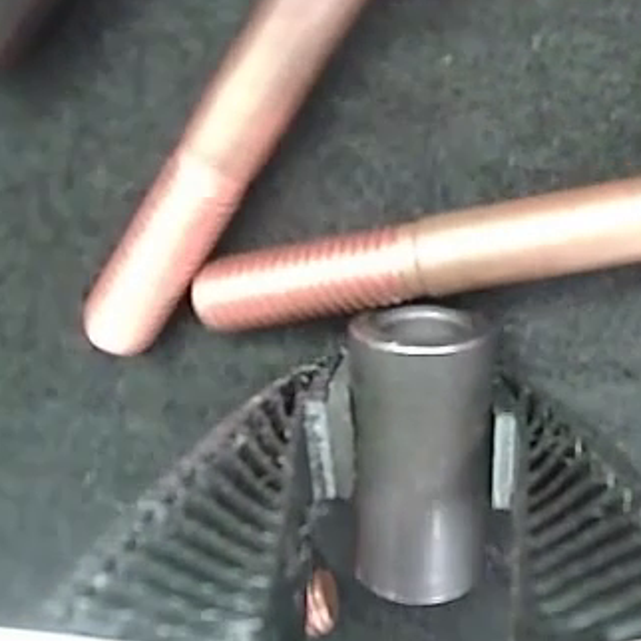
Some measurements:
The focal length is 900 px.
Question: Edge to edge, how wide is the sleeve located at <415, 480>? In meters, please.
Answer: 0.016 meters

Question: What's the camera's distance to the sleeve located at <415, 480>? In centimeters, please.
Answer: 11.2 centimeters

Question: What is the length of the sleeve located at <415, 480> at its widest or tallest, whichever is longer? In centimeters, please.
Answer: 3.8 centimeters

